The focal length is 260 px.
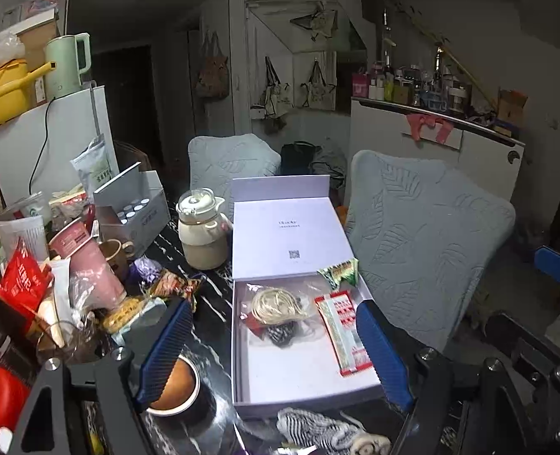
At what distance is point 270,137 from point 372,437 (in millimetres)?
2177

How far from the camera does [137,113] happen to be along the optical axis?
2980 millimetres

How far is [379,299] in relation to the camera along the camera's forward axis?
24.17 inches

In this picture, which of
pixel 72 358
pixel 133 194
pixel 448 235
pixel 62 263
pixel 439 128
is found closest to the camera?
pixel 72 358

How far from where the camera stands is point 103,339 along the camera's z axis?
13.96 inches

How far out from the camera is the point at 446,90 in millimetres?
1224

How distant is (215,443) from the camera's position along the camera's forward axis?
0.233 meters

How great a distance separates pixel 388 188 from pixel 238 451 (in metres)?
0.616

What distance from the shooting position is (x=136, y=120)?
9.904ft

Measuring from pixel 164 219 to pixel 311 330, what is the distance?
0.508m

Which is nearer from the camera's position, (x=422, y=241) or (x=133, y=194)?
(x=422, y=241)

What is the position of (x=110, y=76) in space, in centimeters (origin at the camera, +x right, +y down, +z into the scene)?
(-227.2, -207.0, 246.5)

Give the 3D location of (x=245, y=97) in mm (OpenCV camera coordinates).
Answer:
(-262, -1011, 1809)

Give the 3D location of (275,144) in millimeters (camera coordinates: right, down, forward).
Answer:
(-40, -731, 2189)

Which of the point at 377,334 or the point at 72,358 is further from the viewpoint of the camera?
the point at 72,358

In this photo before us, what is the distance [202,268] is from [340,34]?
2.718 m

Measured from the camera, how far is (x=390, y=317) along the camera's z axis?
0.589m

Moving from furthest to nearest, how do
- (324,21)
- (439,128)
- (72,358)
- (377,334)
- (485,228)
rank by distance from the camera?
1. (324,21)
2. (439,128)
3. (485,228)
4. (72,358)
5. (377,334)

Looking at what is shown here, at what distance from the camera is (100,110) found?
0.692m

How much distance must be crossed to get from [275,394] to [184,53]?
335.9cm

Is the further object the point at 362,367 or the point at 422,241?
the point at 422,241

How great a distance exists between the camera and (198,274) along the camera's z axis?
1.689 ft

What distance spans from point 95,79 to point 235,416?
3877mm
